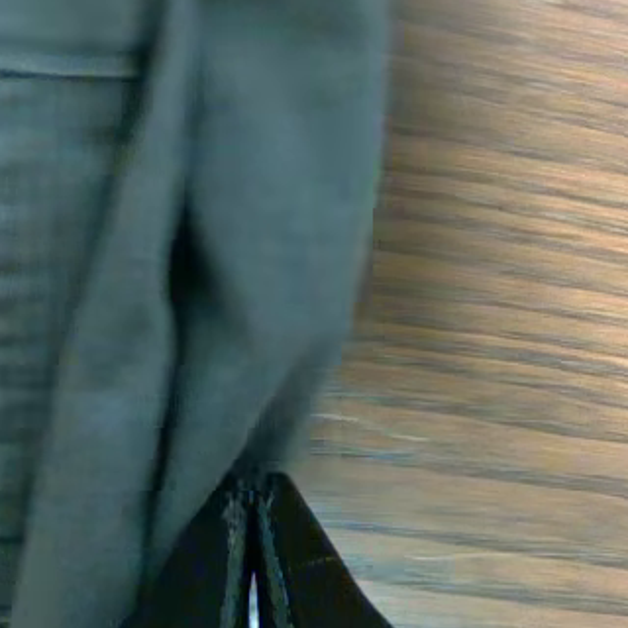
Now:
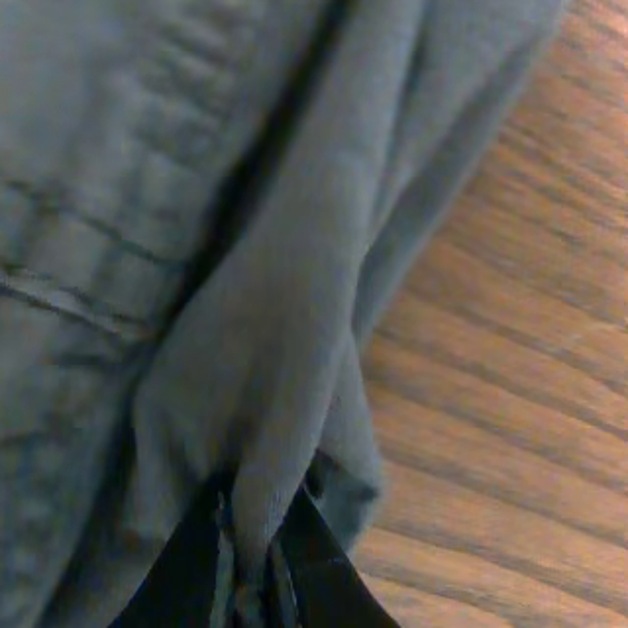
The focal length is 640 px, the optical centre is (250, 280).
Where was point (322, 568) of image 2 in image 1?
on the gripper
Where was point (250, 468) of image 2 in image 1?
moved
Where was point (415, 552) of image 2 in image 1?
out of view
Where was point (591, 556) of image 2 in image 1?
out of view
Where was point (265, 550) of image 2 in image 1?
on the gripper
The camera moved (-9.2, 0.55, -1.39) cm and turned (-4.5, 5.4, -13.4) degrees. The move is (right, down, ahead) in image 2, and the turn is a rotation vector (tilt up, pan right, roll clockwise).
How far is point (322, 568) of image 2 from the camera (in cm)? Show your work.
In image 1: it moves with the camera, so can't triangulate
Depth ≈ 6.4 cm
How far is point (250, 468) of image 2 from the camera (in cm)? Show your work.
In image 1: it moved, so can't triangulate
Depth ≈ 9.2 cm
